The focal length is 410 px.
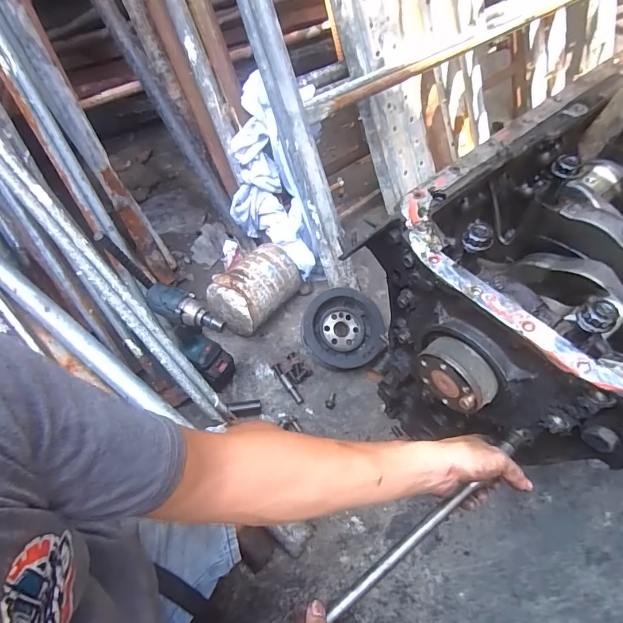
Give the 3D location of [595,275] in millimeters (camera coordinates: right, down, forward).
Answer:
(326, -41, 493)

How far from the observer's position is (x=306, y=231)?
1.047m

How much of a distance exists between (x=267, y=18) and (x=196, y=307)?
1.719ft

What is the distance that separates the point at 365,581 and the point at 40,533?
334 mm

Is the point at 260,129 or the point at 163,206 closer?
the point at 260,129

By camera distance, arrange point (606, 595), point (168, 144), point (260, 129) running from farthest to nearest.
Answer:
point (168, 144), point (260, 129), point (606, 595)

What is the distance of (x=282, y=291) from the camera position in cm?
99.1

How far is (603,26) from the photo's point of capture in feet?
4.429

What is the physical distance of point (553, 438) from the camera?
503mm

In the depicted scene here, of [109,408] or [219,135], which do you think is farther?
[219,135]

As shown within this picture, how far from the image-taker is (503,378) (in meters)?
0.460

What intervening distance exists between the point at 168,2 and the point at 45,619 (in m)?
1.012

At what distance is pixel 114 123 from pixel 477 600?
1847 millimetres

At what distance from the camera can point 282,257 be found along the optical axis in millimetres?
997

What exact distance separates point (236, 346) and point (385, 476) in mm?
649

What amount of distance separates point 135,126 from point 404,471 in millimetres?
1663

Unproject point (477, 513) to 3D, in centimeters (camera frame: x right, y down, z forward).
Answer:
(31.2, 38.4, 78.2)

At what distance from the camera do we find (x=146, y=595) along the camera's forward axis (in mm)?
404

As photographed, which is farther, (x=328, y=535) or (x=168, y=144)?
(x=168, y=144)

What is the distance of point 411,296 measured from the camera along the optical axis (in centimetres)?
54.2

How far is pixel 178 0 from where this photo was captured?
825 mm

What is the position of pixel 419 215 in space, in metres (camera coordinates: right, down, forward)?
(0.128, -0.115, 0.507)

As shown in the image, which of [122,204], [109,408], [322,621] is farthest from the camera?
[122,204]
